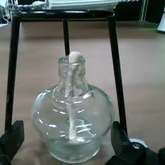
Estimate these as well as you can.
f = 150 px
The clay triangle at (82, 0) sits 12 cm from the gripper's fingertips.
